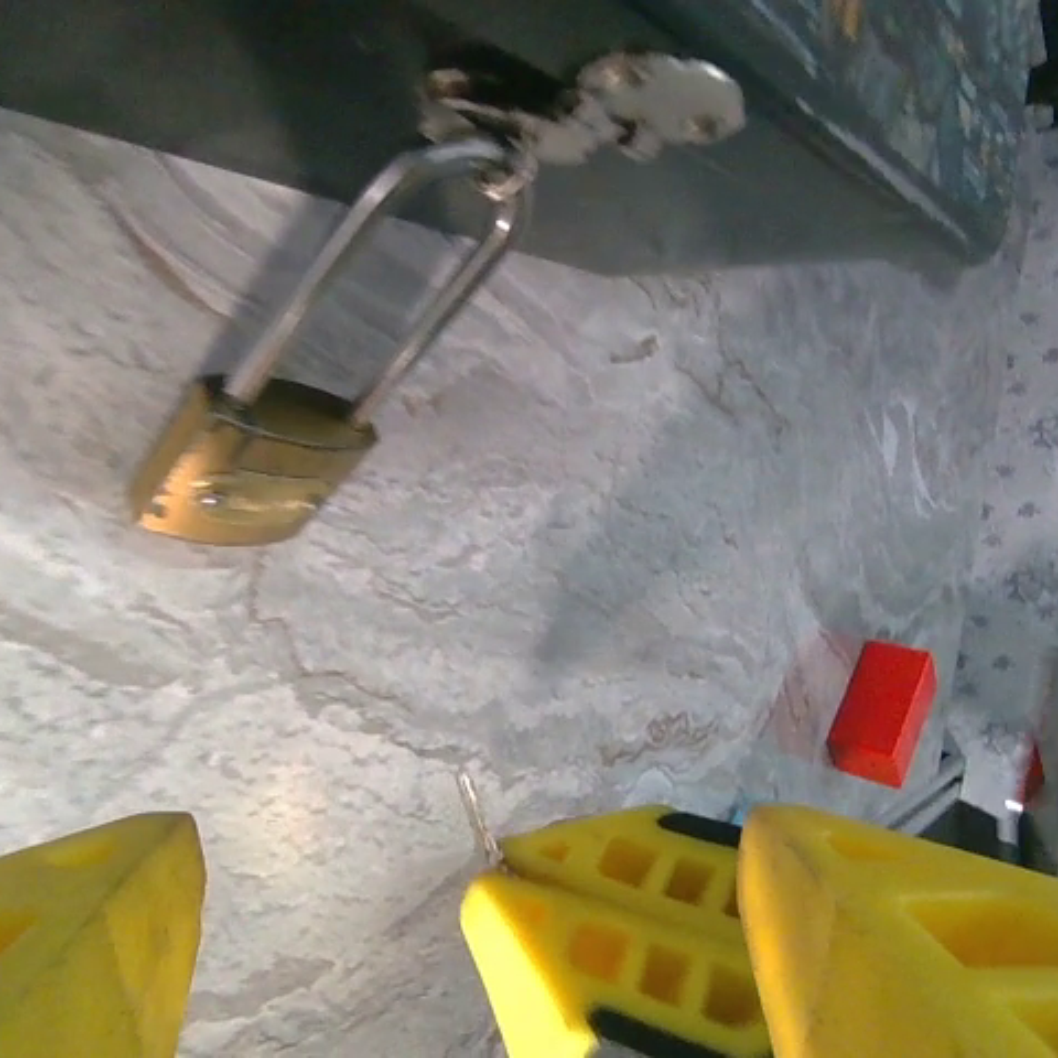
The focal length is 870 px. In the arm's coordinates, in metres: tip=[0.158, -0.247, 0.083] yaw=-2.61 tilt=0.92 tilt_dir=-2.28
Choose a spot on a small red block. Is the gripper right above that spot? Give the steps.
Small red block: pixel (880, 710)
Going straight down, the gripper lands at: (115, 695)
Offset right in the image ≈ 0.375 m
Offset up in the image ≈ -0.120 m
Image right, in the arm's axes = (cos(yaw), sin(yaw)) = (cos(-2.61), sin(-2.61)) = (-0.862, -0.507)
Image up, in the arm's axes = (-sin(yaw), cos(yaw)) = (0.507, -0.862)
Move = offset right * image right + offset up * image up = 0.375 * (-0.862, -0.507) + (-0.120) * (0.507, -0.862) = (-0.384, -0.087) m
Target = tip + move = (0.158, -0.247) + (-0.384, -0.087) = (-0.226, -0.334) m
Length of the move = sqrt((-0.384)^2 + (-0.087)^2) = 0.394 m
Lined up (within 0.02 m)? 0.394 >= 0.02, so no
